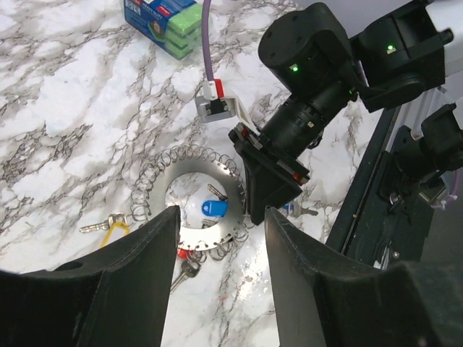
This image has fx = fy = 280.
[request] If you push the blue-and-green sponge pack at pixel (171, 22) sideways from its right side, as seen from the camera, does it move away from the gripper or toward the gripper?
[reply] away from the gripper
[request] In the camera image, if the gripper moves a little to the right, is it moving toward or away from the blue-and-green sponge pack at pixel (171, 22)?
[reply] away from
